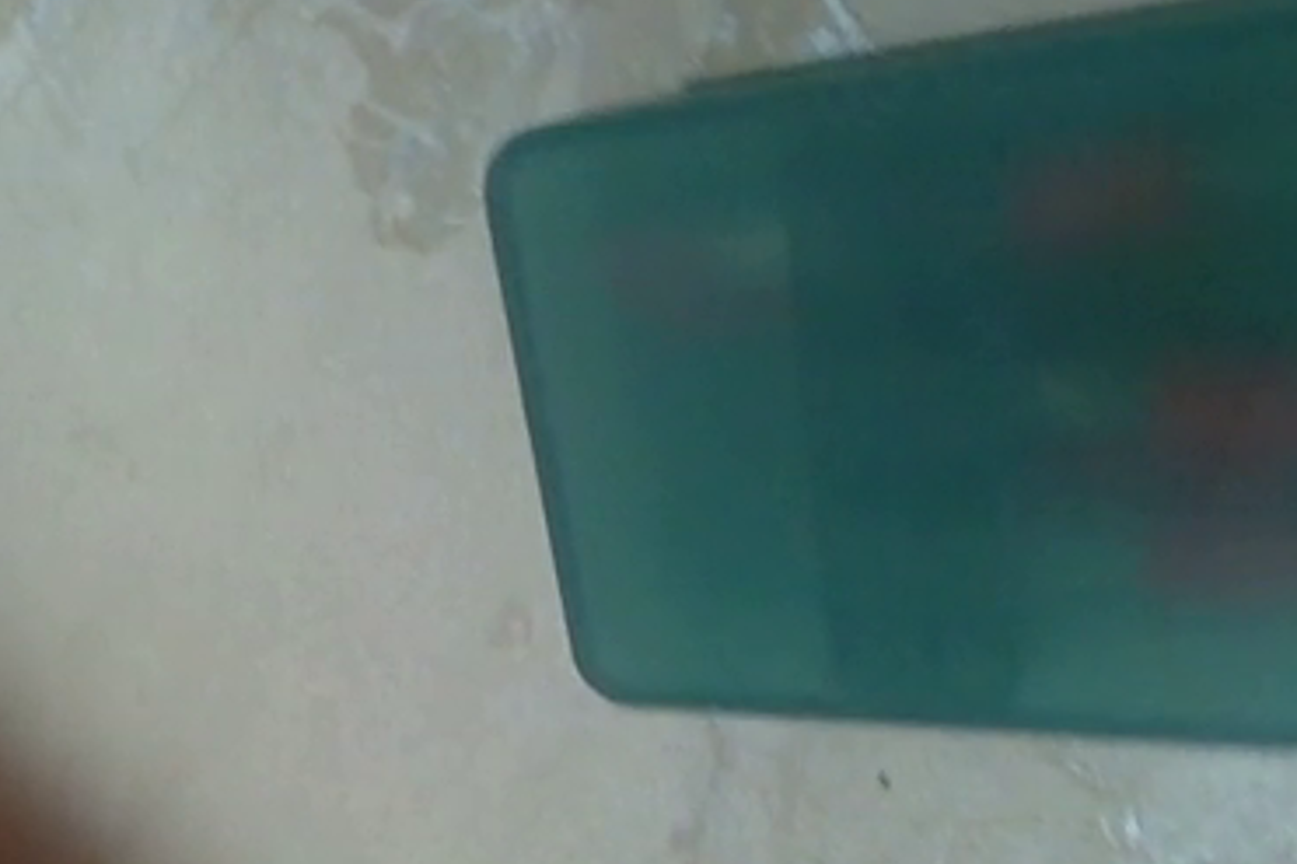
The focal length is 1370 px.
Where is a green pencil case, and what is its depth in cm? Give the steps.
Pixel: (1165, 400)
Edge pixels: (1104, 19), (1104, 732)
Apparent size = 732 − 19 = 713 px
Physical size ≈ 7.2 cm
Depth = focal length × physical size / apparent size = 1370 × 7.2 / 713 = 13.8 cm
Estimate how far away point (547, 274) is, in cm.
16.0
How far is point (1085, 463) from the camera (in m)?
0.135
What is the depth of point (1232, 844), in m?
0.160
